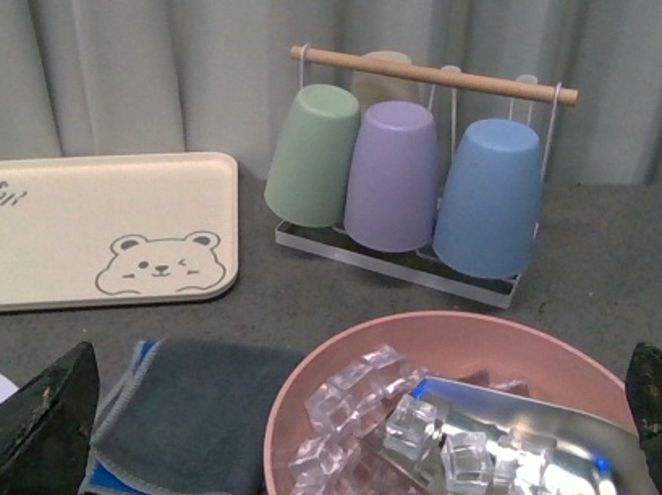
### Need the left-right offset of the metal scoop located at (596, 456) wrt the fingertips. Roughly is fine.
About 14 centimetres right.

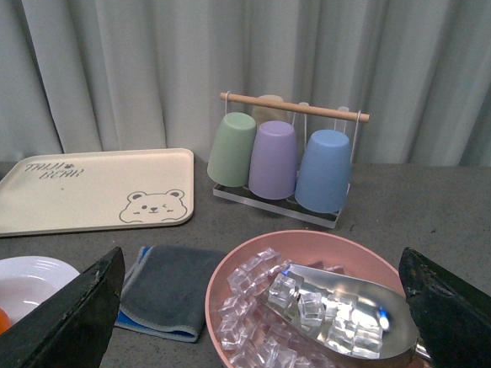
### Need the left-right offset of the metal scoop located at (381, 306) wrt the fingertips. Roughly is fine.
About 13 centimetres right.

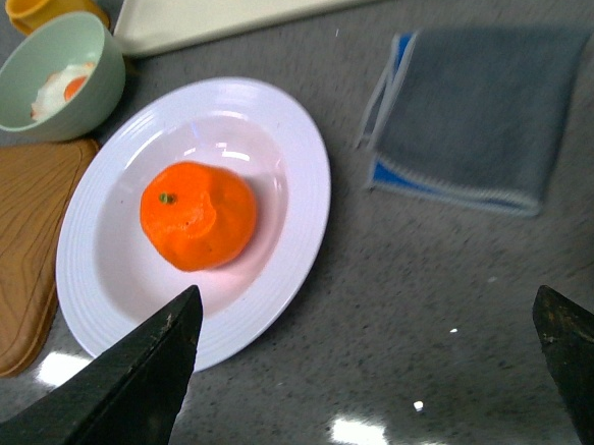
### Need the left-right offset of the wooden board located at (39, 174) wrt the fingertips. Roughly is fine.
About 28 centimetres left.

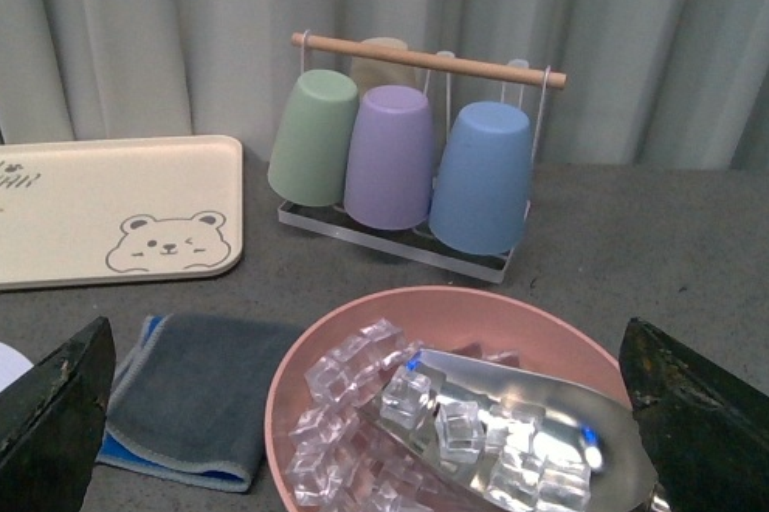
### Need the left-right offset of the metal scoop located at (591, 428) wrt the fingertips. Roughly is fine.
About 13 centimetres right.

